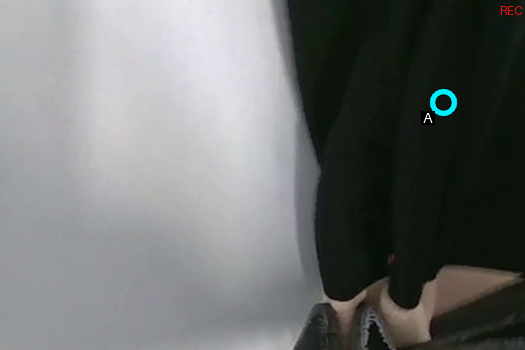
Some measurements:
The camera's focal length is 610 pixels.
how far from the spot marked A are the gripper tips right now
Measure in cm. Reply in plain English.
The fingertips are 5.6 cm from the spot marked A.
